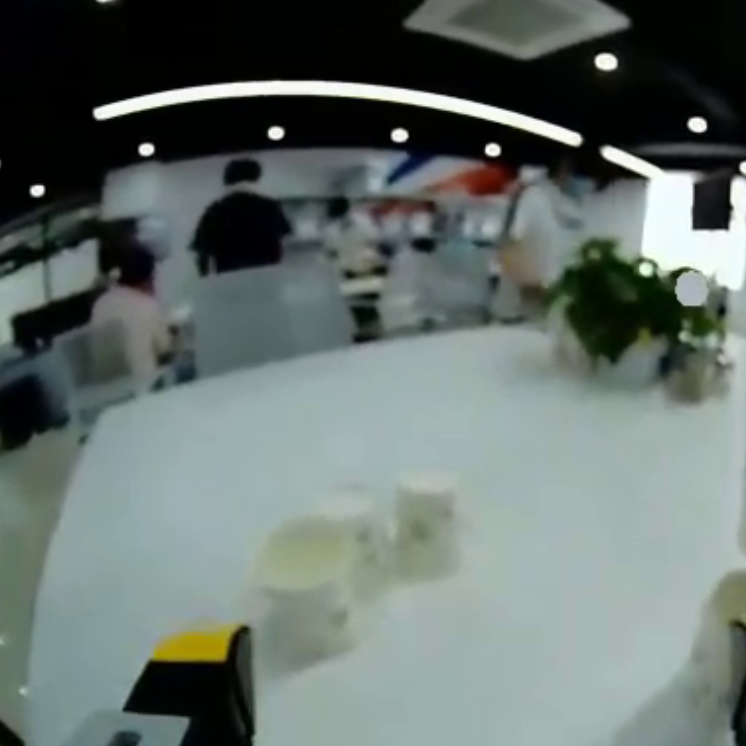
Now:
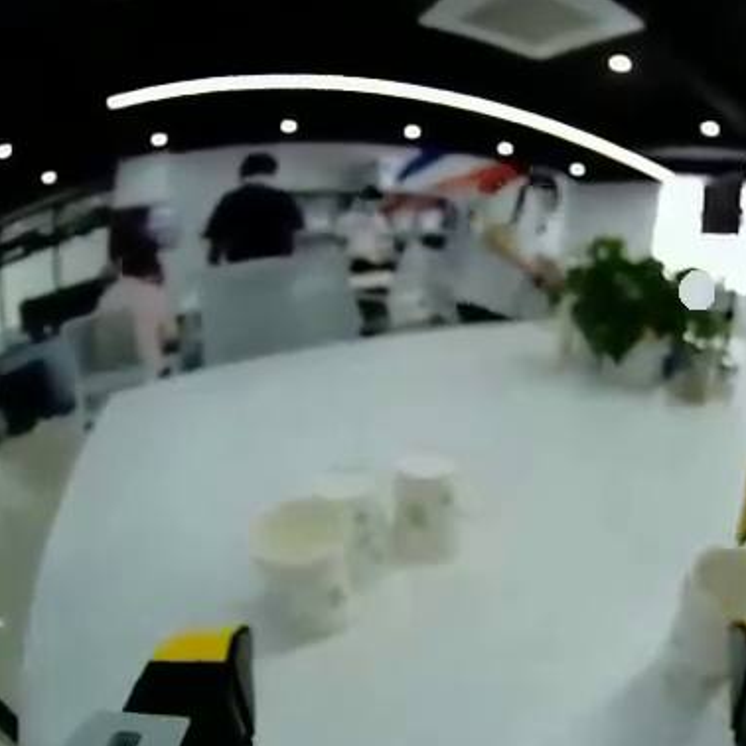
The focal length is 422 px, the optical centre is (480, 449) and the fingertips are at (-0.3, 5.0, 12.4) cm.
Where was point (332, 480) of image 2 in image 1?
[333, 499]
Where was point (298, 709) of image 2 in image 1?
[306, 730]
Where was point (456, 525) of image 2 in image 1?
[460, 539]
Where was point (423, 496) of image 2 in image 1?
[425, 511]
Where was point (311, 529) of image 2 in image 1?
[314, 551]
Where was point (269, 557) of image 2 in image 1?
[273, 582]
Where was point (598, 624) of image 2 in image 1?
[608, 638]
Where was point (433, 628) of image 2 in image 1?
[440, 645]
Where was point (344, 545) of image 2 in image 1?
[347, 566]
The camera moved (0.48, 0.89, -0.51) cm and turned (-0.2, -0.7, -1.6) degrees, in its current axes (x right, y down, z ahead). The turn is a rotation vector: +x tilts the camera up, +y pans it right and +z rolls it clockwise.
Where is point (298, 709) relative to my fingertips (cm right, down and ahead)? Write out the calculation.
Same point in image 1: (306, 730)
Lens distortion: too large to triangulate
Depth ≈ 21.6 cm
Right of the camera ≈ -11.7 cm
Down from the camera ≈ 16.8 cm
Offset = (right, down, depth) - fingertips = (-11.7, 16.8, 21.6) - (-0.3, 5.0, 12.4) = (-11.4, 11.8, 9.2) cm
If I closed now, would that point be between the fingertips? no
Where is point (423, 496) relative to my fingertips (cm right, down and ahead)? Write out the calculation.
Same point in image 1: (425, 511)
Lens distortion: small
Corrected for the turn = (425, 511) rotated by (0.2, 0.7, 1.6) degrees = (429, 508)
Shift in y = 508 - 496 = 12 px
Pixels from centre = 508 - 449 = 59 px
Depth = (focal length · move down - pixels from centre · move ahead) / shift = (422 · 0.89 - 59 · (-0.51)) / 12 = (375.58 - (-30.09)) / 12 = 405.67 / 12 = 33.8 cm
Right of the camera = (x - centre x) · depth / focal length = (423 - 480) · 33.8 / 422 = -4.6 cm
Down from the camera = (y - centre y) · depth / focal length = (496 - 449) · 33.8 / 422 = 3.8 cm
Offset = (right, down, depth) - fingertips = (-4.6, 3.8, 33.8) - (-0.3, 5.0, 12.4) = (-4.3, -1.2, 21.4) cm
If I closed now, would that point be between the fingertips? no
